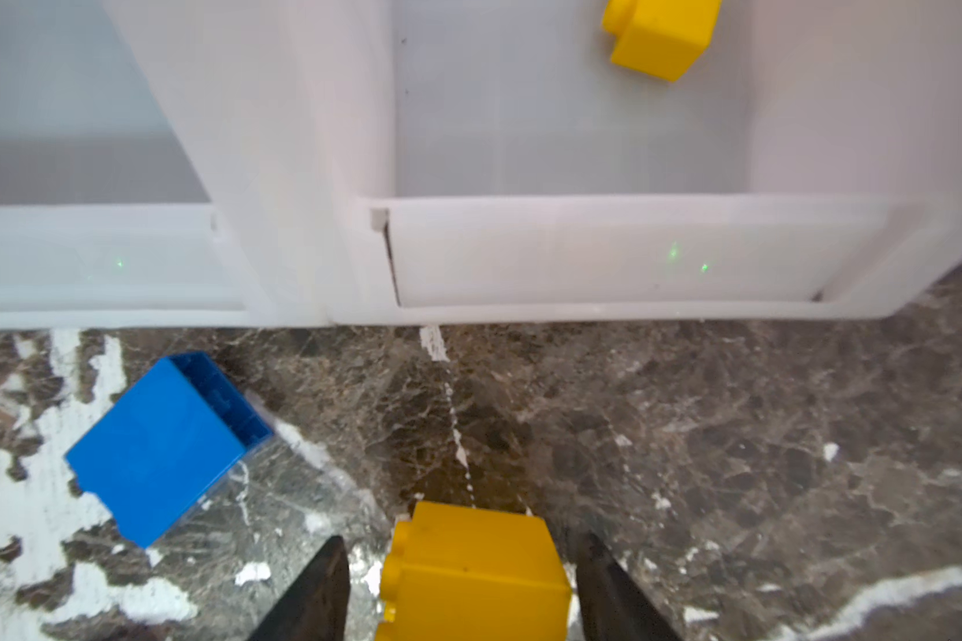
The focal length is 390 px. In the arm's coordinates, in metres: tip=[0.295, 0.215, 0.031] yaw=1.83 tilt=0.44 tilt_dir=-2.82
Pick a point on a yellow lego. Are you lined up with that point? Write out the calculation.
Yellow lego: at (472, 593)
Going straight down, the gripper lands at: (455, 558)
Error right in the image ≈ 0.003 m
Error up in the image ≈ -0.003 m
Image right, in the arm's axes = (cos(yaw), sin(yaw)) = (cos(1.83), sin(1.83)) = (-0.256, 0.967)
Image up, in the arm's axes = (-sin(yaw), cos(yaw)) = (-0.967, -0.256)
Move = error right × image right + error up × image up = 0.003 × (-0.256, 0.967) + (-0.003) × (-0.967, -0.256) = (0.002, 0.004) m
Goal = tip + move = (0.295, 0.215) + (0.002, 0.004) = (0.297, 0.219) m
Length of the move = √(0.002² + 0.004²) = 0.004 m
Lined up (within 0.02 m)? 0.004 < 0.02, so yes
